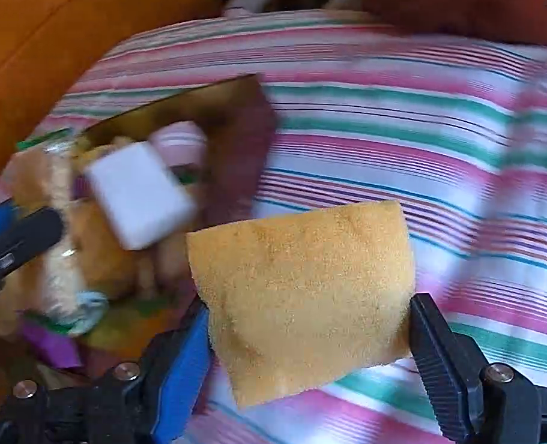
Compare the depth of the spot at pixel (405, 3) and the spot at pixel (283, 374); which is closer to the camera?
the spot at pixel (283, 374)
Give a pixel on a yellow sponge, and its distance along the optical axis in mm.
(307, 290), 104 mm
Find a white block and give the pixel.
(140, 186)
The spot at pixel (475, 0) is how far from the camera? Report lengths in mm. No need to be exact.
249 mm
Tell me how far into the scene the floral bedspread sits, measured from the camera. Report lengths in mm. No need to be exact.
not visible
